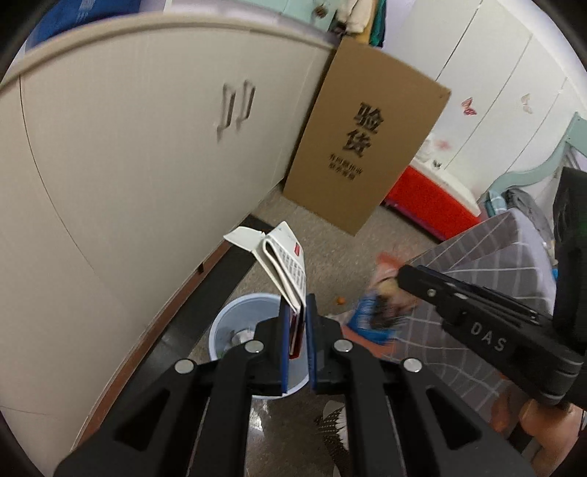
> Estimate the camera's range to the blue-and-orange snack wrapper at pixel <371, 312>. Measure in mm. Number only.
178
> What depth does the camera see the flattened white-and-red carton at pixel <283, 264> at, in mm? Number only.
111
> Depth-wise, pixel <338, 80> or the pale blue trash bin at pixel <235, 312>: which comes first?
pale blue trash bin at pixel <235, 312>
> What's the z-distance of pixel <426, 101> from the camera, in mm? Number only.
581
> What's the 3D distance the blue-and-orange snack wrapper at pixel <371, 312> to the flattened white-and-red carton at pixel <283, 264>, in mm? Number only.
108
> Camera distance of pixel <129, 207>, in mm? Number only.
295
